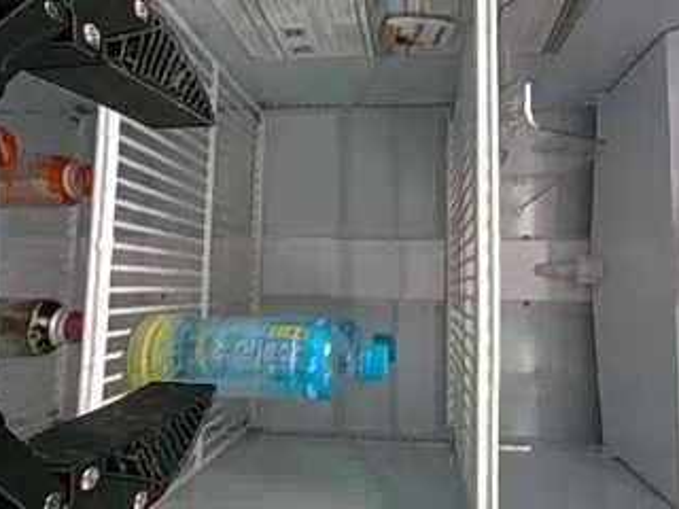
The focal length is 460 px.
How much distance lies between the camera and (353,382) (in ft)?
2.251

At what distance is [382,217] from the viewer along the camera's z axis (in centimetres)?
67.2

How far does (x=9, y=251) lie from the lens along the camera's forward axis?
73.6 cm

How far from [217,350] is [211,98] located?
0.989 feet

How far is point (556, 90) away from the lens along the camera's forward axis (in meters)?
0.568

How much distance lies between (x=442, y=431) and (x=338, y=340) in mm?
370

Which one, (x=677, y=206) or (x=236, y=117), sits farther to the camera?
(x=236, y=117)

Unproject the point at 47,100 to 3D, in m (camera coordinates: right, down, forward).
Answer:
(-0.414, -0.220, 0.690)

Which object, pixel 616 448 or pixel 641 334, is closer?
pixel 641 334

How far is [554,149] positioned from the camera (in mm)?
361

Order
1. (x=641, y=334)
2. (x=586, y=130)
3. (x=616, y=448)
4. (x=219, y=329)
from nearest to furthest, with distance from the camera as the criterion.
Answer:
1. (x=219, y=329)
2. (x=641, y=334)
3. (x=616, y=448)
4. (x=586, y=130)

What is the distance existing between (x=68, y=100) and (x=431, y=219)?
545 millimetres

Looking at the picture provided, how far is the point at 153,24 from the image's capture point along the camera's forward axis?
0.147m

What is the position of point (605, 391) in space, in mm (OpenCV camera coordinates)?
(340, 175, 559)

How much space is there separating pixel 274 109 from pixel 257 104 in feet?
0.095

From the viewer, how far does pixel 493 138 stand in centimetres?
30.6

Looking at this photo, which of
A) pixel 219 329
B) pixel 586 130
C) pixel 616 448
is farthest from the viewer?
pixel 586 130

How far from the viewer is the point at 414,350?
26.19 inches

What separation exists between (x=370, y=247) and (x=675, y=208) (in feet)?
1.217

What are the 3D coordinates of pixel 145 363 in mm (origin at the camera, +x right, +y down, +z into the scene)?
(-153, 87, 380)

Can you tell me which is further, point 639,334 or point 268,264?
point 268,264

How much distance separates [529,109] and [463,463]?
0.363 meters

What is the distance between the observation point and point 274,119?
0.694 m
